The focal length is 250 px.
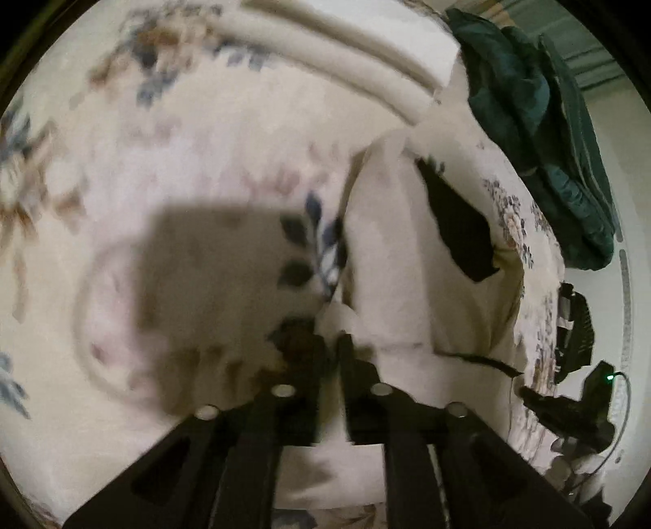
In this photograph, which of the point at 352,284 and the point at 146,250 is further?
the point at 352,284

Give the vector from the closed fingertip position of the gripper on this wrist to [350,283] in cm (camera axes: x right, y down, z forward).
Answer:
(1.6, -2.9, 3.4)

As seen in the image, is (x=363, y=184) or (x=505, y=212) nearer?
(x=363, y=184)

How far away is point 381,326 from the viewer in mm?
166

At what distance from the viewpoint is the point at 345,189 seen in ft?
0.599

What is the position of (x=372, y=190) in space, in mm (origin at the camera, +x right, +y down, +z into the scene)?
(34, -64, 180)

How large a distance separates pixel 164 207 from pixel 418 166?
0.233m

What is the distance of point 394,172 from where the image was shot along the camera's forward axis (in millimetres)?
192

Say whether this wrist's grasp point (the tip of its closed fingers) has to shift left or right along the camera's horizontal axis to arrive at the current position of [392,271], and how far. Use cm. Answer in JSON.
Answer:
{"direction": "right", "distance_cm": 4.6}

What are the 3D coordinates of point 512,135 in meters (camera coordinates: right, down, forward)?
(0.379, -0.285, 0.346)

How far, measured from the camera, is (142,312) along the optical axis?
0.107m

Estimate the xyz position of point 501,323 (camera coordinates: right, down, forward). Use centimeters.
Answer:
(22.9, 6.4, 26.5)

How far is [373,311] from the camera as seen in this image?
0.539ft

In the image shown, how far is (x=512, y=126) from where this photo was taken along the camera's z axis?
1.076 feet

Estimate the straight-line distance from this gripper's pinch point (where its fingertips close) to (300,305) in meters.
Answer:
0.035

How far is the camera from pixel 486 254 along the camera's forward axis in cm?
27.7

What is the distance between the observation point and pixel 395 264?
17.7 cm

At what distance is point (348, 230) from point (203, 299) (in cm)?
10.3

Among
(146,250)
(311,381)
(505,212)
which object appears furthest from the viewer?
(505,212)

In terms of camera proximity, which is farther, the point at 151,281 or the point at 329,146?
the point at 329,146

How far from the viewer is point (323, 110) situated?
182mm

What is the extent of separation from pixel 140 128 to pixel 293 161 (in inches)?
4.57

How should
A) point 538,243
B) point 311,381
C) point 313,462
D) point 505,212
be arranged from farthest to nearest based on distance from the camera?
point 538,243
point 505,212
point 313,462
point 311,381

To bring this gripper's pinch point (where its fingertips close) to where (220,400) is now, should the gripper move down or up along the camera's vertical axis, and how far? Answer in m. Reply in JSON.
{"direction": "down", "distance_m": 0.040}

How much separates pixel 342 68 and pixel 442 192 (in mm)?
170

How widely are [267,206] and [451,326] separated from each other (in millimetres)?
197

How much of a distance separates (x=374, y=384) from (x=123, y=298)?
0.431 feet
